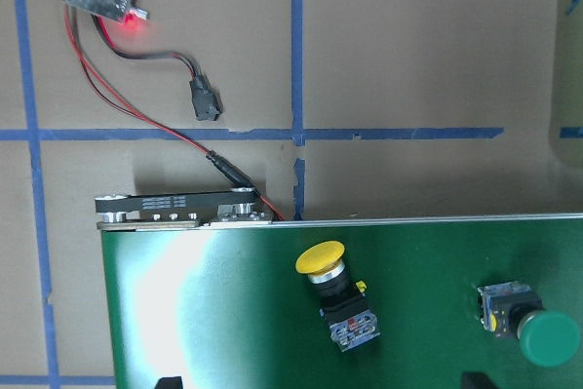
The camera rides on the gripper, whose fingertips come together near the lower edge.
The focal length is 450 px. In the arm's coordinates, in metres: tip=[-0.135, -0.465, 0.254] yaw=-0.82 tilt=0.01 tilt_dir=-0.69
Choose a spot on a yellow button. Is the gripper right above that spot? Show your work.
Yellow button: pixel (321, 256)
Spot straight below the gripper: (299, 268)
Offset right in the image ≈ 0.017 m
Offset up in the image ≈ 0.008 m
Image right, in the arm's axes = (cos(yaw), sin(yaw)) = (cos(-0.82), sin(-0.82)) = (0.682, -0.731)
Image up, in the arm's axes = (-sin(yaw), cos(yaw)) = (0.731, 0.682)
Move = offset right * image right + offset up * image up = 0.017 * (0.682, -0.731) + 0.008 * (0.731, 0.682) = (0.017, -0.007) m
Goal = tip + move = (-0.135, -0.465) + (0.017, -0.007) = (-0.118, -0.472) m
Length of the move = sqrt(0.017^2 + (-0.007)^2) = 0.018 m
Lined up (within 0.02 m)? 0.018 < 0.02, so yes
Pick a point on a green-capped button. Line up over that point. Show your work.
Green-capped button: pixel (550, 336)
Spot straight below the gripper: (299, 268)
Offset right in the image ≈ 0.179 m
Offset up in the image ≈ -0.048 m
Image right, in the arm's axes = (cos(yaw), sin(yaw)) = (cos(-0.82), sin(-0.82)) = (0.682, -0.731)
Image up, in the arm's axes = (-sin(yaw), cos(yaw)) = (0.731, 0.682)
Move = offset right * image right + offset up * image up = 0.179 * (0.682, -0.731) + (-0.048) * (0.731, 0.682) = (0.087, -0.164) m
Goal = tip + move = (-0.135, -0.465) + (0.087, -0.164) = (-0.048, -0.629) m
Length of the move = sqrt(0.087^2 + (-0.164)^2) = 0.186 m
Lined up to begin with (within 0.02 m)? 0.186 >= 0.02, so no
